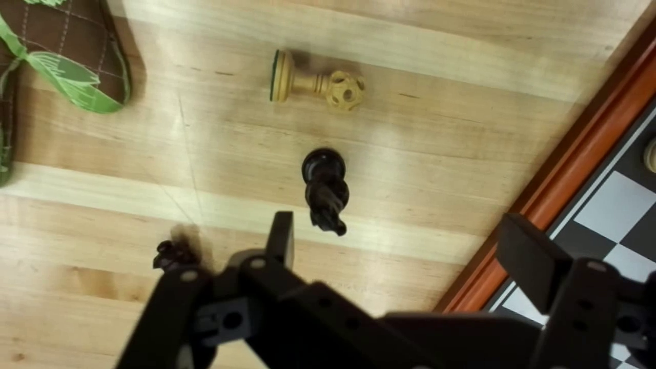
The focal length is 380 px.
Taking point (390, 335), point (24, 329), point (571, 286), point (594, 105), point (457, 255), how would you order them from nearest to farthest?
1. point (390, 335)
2. point (571, 286)
3. point (594, 105)
4. point (457, 255)
5. point (24, 329)

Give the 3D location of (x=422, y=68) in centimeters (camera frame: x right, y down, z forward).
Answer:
(5.9, -7.3, 23.7)

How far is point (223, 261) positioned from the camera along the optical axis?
0.284 m

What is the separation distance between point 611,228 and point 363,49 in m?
0.207

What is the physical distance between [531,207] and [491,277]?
5.8 centimetres

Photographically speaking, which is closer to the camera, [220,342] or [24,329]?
[220,342]

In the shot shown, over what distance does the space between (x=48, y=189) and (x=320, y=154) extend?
0.193 meters

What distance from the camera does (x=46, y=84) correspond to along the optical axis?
236 millimetres

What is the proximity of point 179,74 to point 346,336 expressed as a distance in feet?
0.691

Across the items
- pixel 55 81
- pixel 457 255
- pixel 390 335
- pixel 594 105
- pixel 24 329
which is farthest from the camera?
pixel 24 329

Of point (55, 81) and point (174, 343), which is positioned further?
point (55, 81)

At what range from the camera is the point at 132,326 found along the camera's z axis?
30.6cm

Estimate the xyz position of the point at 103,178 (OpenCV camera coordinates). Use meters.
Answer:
(-0.156, -0.004, 0.261)

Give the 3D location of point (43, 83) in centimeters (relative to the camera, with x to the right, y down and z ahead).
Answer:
(-17.8, -6.4, 23.6)

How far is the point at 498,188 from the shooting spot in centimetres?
26.6

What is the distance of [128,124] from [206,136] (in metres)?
0.050

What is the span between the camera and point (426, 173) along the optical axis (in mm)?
262

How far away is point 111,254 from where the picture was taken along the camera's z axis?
0.283 m

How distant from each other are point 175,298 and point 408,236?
0.207 metres

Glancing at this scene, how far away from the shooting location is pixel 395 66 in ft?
0.776

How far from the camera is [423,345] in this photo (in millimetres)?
83

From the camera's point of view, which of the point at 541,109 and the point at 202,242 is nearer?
the point at 541,109

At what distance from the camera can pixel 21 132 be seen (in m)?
0.249
